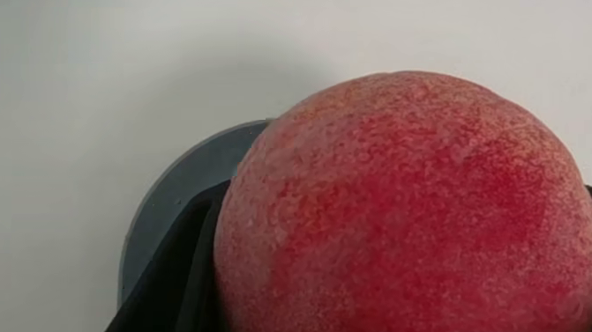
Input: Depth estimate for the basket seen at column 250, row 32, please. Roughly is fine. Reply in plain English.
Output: No basket in view, so I can't say.
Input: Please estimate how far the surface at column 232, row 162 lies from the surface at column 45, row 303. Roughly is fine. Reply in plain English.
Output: roughly 0.07 meters
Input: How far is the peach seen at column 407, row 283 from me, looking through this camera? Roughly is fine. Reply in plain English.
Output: Depth: 0.07 meters.
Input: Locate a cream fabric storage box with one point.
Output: I can't answer that: there isn't a cream fabric storage box in the photo.
